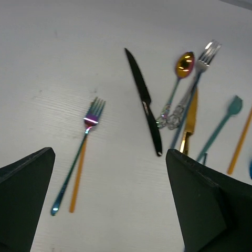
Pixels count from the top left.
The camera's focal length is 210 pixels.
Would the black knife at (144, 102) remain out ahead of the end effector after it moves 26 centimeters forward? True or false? False
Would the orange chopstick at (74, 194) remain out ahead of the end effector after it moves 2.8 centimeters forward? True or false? True
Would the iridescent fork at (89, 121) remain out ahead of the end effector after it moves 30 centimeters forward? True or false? False
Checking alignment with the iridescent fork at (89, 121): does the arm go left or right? Left
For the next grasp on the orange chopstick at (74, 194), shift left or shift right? Left
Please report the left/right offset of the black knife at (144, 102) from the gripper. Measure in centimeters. Right 5.5 centimeters
